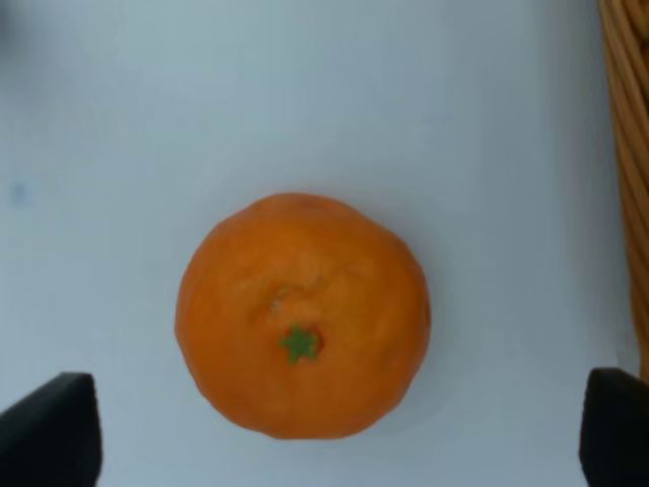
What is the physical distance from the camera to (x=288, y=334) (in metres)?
0.159

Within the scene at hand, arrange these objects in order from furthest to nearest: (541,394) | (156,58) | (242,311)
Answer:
(541,394), (156,58), (242,311)

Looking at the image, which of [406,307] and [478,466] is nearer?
[406,307]

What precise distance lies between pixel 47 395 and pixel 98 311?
0.354 ft

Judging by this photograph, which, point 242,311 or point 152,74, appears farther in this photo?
point 152,74

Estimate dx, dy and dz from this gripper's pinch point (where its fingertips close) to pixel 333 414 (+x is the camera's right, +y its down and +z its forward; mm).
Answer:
(-2, 14, 45)

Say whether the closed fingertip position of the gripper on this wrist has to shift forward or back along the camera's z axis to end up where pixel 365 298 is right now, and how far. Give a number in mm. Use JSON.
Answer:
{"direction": "forward", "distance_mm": 41}

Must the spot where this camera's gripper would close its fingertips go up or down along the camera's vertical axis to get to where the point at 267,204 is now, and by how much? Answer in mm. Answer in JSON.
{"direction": "up", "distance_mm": 43}

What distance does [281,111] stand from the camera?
19.9cm

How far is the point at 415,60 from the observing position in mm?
199

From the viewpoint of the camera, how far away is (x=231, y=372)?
6.43 inches

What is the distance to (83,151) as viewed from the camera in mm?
197

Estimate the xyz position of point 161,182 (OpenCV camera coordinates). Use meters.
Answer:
(-0.053, -0.021, 0.201)

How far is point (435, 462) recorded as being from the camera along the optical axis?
0.231 meters

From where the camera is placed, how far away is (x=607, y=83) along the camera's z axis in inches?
8.00

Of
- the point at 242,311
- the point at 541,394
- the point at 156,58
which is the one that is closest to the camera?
the point at 242,311

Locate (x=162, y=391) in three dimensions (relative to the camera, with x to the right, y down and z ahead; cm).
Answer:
(-5.7, 5.1, 21.7)

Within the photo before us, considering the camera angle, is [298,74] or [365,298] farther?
[298,74]

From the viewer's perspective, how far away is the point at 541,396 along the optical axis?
0.229 m

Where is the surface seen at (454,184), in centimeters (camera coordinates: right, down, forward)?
(4.5, -2.1, 20.8)

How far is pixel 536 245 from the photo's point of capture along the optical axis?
8.48 inches

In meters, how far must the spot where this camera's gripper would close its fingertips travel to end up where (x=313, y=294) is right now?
0.043

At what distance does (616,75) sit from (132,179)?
0.152 metres

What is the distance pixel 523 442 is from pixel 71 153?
0.625ft

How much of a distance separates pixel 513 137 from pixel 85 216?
14.4 cm

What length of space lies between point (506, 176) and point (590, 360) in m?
0.077

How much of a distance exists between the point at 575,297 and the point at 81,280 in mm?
172
